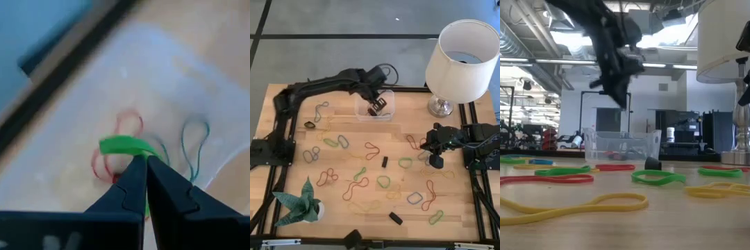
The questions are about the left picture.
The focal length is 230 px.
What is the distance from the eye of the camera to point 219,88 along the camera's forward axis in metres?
0.25

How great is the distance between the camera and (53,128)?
9.67 inches

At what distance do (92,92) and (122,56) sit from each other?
0.174ft

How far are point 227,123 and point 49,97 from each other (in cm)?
19.8

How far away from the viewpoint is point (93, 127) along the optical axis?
245 millimetres

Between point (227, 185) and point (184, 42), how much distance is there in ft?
0.54

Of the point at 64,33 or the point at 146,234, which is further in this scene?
the point at 64,33

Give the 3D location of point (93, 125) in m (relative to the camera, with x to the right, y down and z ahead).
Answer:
(-0.035, 0.000, 0.245)

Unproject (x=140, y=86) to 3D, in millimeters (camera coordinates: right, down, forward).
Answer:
(16, -42, 249)

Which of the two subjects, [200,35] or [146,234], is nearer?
[146,234]

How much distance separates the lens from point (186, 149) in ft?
0.79

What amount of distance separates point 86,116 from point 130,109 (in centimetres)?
4.9

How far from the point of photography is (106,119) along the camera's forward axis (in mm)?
245

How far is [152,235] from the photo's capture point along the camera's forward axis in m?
0.23

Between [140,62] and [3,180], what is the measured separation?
19.9cm

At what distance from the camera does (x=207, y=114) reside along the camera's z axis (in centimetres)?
24.6

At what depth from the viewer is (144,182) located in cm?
7.6

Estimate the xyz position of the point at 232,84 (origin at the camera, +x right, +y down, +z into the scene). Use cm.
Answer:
(11.8, -4.5, 25.1)

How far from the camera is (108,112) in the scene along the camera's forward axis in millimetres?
246

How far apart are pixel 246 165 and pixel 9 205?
25.8 cm
